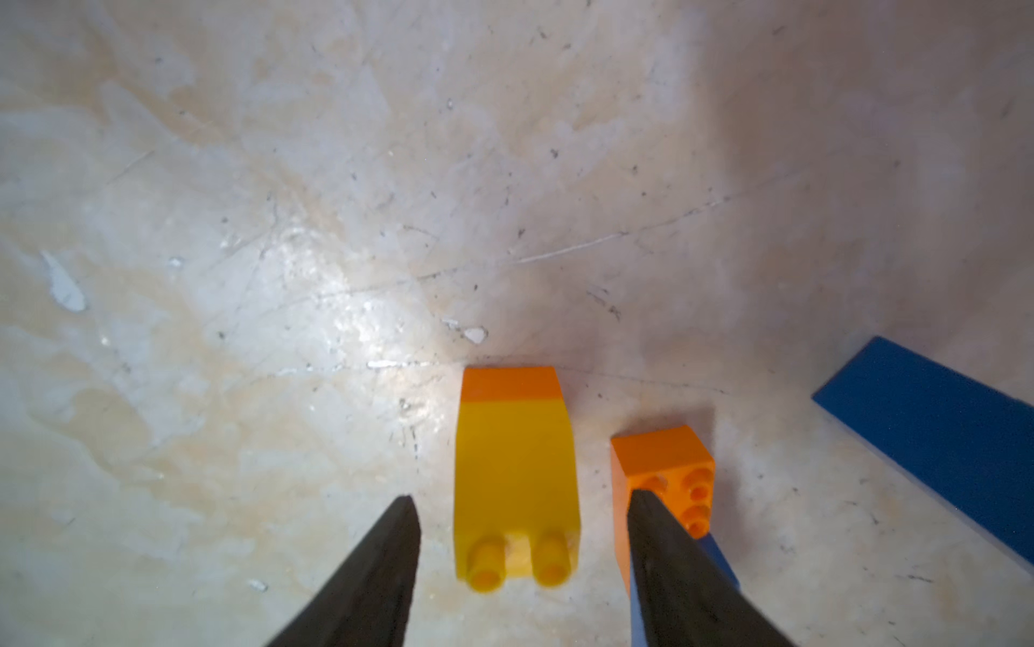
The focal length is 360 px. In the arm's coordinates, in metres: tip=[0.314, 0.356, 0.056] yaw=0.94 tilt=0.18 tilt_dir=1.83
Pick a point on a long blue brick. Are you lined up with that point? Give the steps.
Long blue brick: pixel (922, 427)
Spot straight below the gripper: (522, 524)
Offset right in the picture ≈ 0.125 m
Offset up in the picture ≈ 0.014 m
Picture right, in the arm's axes = (cos(yaw), sin(yaw)) = (cos(0.94), sin(0.94)) = (0.590, 0.808)
Picture up, in the arm's axes = (-sin(yaw), cos(yaw)) = (-0.808, 0.590)
Move = offset right × picture right + offset up × picture up = 0.125 × (0.590, 0.808) + 0.014 × (-0.808, 0.590) = (0.062, 0.109) m
Target = tip + move = (0.314, 0.356) + (0.062, 0.109) = (0.376, 0.465) m
Distance to move = √(0.062² + 0.109²) = 0.125 m
Lined up (within 0.02 m)? 0.125 ≥ 0.02, so no
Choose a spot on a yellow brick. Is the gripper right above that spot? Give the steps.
Yellow brick: pixel (515, 470)
Spot straight below the gripper: (522, 524)
Offset right in the picture ≈ -0.002 m
Offset up in the picture ≈ 0.012 m
Picture right, in the arm's axes = (cos(yaw), sin(yaw)) = (cos(0.94), sin(0.94)) = (0.590, 0.808)
Picture up, in the arm's axes = (-sin(yaw), cos(yaw)) = (-0.808, 0.590)
Move = offset right × picture right + offset up × picture up = -0.002 × (0.590, 0.808) + 0.012 × (-0.808, 0.590) = (-0.011, 0.005) m
Target = tip + move = (0.314, 0.356) + (-0.011, 0.005) = (0.303, 0.361) m
Distance to move = √((-0.011)² + 0.005²) = 0.012 m
Lined up (within 0.02 m)? 0.012 < 0.02, so yes
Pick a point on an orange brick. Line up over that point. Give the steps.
Orange brick: pixel (661, 454)
Spot straight below the gripper: (522, 524)
Offset right in the picture ≈ 0.054 m
Offset up in the picture ≈ -0.006 m (measured parallel to the ground, though from here the point appears above the landing spot)
Picture right, in the arm's axes = (cos(yaw), sin(yaw)) = (cos(0.94), sin(0.94)) = (0.590, 0.808)
Picture up, in the arm's axes = (-sin(yaw), cos(yaw)) = (-0.808, 0.590)
Move = offset right × picture right + offset up × picture up = 0.054 × (0.590, 0.808) + (-0.006) × (-0.808, 0.590) = (0.037, 0.040) m
Target = tip + move = (0.314, 0.356) + (0.037, 0.040) = (0.351, 0.396) m
Distance to move = √(0.037² + 0.040²) = 0.054 m
Lined up before the move (within 0.02 m)? 0.054 ≥ 0.02, so no
